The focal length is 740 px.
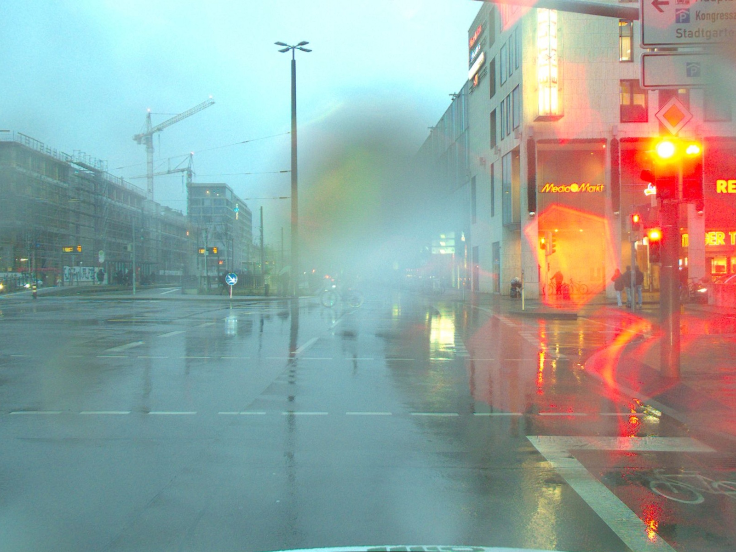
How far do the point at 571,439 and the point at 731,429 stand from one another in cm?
166

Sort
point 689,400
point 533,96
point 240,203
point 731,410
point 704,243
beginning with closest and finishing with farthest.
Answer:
point 731,410
point 689,400
point 533,96
point 240,203
point 704,243

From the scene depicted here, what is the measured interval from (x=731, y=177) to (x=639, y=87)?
42675 millimetres

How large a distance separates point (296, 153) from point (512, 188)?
557 inches

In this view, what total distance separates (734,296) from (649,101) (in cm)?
1747

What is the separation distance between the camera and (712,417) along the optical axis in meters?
7.70

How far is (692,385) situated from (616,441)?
3.83m

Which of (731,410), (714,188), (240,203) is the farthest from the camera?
(714,188)

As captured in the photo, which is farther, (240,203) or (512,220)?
(512,220)

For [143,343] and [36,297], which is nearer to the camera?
[143,343]

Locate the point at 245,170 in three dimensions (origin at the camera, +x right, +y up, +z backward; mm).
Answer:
(-6442, 5282, -39249)

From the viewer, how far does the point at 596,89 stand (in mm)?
10728

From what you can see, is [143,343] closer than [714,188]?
Yes

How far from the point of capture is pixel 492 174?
54674 mm

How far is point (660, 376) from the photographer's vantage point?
10.6m

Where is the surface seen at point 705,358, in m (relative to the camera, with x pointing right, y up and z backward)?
(5.70, -1.32, -12.40)

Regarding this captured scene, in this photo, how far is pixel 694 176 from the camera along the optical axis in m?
44.8

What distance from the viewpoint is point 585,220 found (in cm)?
4818

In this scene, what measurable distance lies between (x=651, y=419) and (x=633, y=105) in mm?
4994

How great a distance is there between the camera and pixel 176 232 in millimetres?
38747

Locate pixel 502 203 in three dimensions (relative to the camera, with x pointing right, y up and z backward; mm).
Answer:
(9275, 4775, -50986)

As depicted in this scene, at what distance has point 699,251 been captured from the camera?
4478 centimetres

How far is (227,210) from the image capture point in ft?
129
